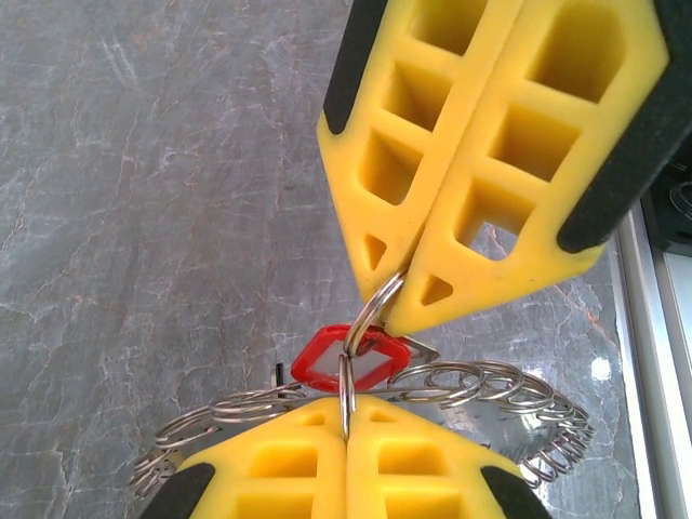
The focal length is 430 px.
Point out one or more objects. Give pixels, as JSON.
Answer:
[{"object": "keyring", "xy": [346, 381]}, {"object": "red-tagged key", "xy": [324, 363]}]

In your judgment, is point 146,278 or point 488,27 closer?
point 488,27

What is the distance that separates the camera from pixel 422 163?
6.8 cm

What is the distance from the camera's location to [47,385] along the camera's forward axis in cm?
22.8

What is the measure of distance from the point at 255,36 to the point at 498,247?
1.086 ft

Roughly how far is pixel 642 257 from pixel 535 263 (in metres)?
0.290

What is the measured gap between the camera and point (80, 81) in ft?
1.258

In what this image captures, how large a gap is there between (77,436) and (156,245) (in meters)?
0.121

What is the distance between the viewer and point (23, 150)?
0.330m

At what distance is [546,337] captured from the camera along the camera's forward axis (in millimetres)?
253

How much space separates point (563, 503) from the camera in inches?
8.02

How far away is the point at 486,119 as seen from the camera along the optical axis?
6.2cm

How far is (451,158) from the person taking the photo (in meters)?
0.065

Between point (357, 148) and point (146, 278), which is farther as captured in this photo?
point (146, 278)

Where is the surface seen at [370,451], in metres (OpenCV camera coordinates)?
(0.005, 0.031, 0.068)

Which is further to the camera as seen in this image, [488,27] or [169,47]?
[169,47]

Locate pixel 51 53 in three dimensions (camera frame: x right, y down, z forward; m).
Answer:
(-0.281, -0.201, 0.408)

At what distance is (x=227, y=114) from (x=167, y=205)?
109 mm
